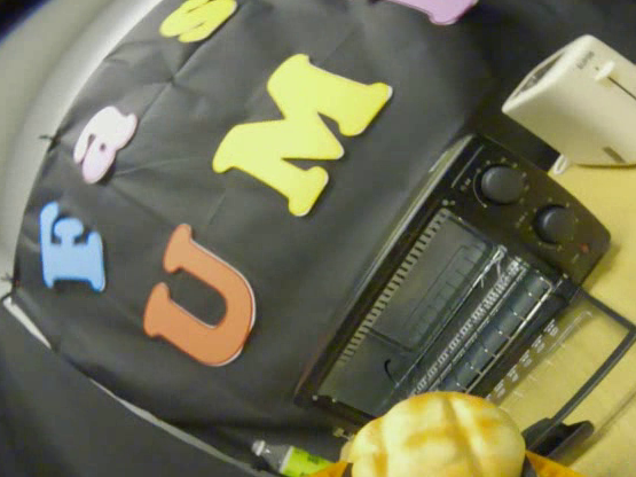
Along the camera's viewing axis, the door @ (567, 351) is 26.4 centimetres out.
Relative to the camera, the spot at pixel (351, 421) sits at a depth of 34.0 centimetres.
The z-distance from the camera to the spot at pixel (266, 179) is 80.5 centimetres.
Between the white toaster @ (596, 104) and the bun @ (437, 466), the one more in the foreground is the bun.
